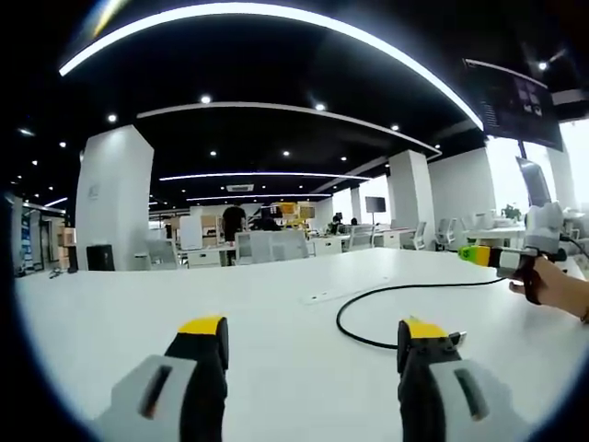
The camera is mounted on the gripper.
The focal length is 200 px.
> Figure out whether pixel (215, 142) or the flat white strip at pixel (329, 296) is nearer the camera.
flat white strip at pixel (329, 296)
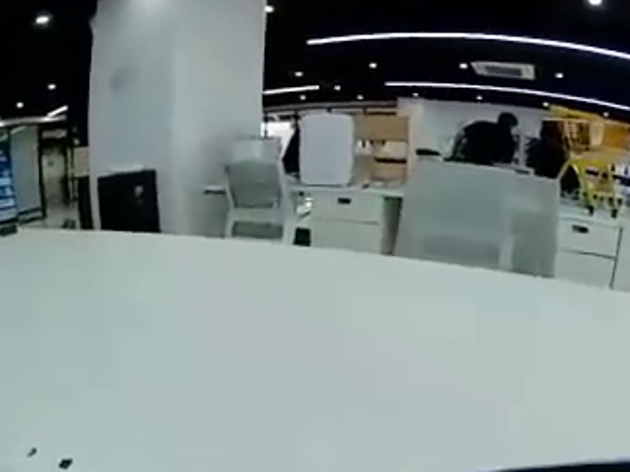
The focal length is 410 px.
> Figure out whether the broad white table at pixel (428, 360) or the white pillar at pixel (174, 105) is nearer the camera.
broad white table
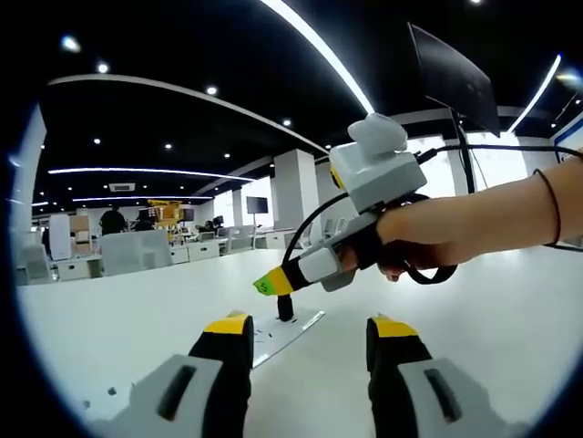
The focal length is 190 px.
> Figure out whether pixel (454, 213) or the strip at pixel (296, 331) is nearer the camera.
pixel (454, 213)
